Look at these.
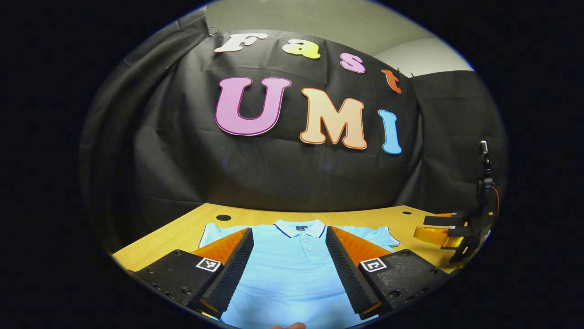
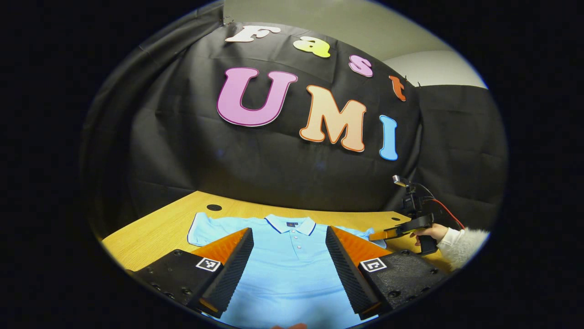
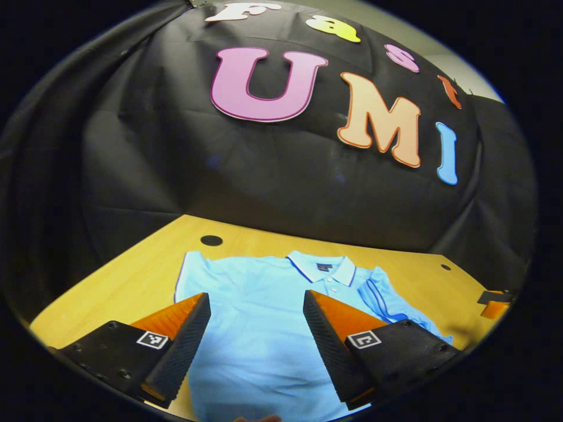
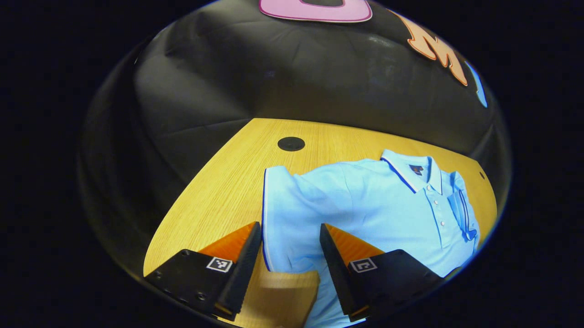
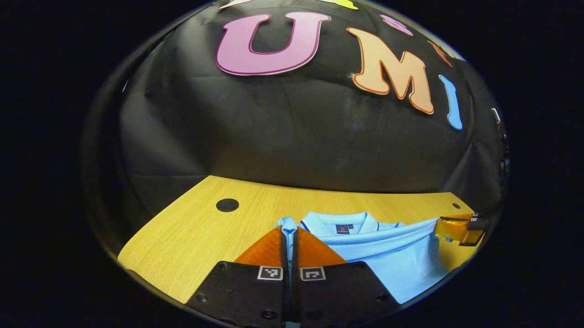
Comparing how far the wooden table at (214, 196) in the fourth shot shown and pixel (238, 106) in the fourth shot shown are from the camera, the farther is pixel (238, 106) in the fourth shot shown.
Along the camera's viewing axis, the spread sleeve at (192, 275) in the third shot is 26 cm out.
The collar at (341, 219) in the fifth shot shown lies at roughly 27 cm from the camera.
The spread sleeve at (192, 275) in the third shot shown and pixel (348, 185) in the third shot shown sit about 46 cm from each other.
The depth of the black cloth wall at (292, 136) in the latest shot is 35 cm.
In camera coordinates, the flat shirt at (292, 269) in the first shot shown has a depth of 21 cm.
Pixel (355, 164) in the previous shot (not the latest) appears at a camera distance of 23 cm.
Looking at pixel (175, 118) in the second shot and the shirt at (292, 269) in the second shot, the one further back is pixel (175, 118) in the second shot.
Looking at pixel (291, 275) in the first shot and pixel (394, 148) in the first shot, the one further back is pixel (394, 148) in the first shot.
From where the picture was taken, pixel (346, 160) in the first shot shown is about 59 cm away.
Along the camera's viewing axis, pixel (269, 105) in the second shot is 52 cm out.
